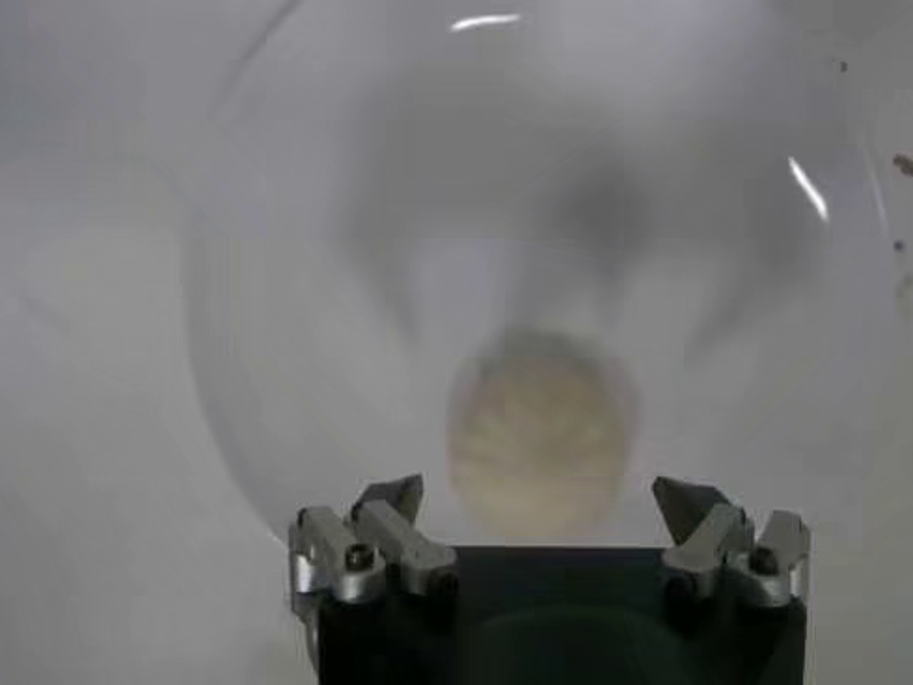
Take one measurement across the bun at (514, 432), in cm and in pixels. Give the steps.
Physical size ≈ 9.1 cm
Edge pixels: (448, 429), (628, 438)
Apparent size = √((628 − 448)² + (438 − 429)²) = 180 px
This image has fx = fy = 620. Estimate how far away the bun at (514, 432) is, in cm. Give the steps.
Depth = focal length × physical size / apparent size = 620 × 9.1 / 180 = 31.3 cm
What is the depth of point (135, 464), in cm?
29.1
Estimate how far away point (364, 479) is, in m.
0.31
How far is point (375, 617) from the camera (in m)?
0.14
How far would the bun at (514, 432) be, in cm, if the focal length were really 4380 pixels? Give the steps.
Depth = focal length × physical size / apparent size = 4380 × 9.1 / 180 = 221.4 cm
